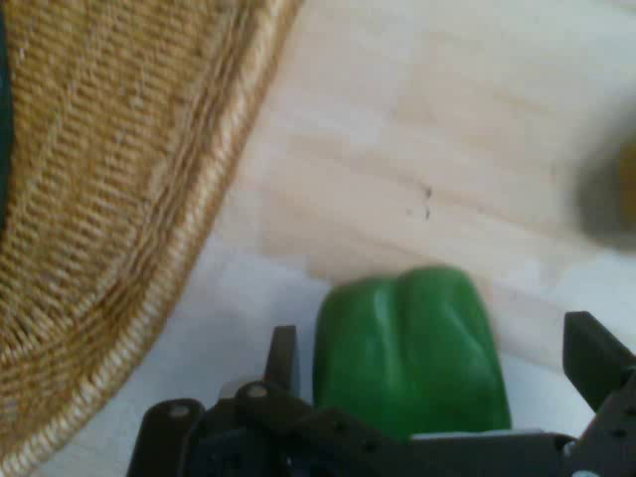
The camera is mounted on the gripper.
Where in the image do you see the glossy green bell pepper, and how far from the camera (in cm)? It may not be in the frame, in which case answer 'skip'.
(408, 351), 20 centimeters

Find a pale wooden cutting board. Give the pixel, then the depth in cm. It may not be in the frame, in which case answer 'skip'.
(447, 129), 24 centimeters

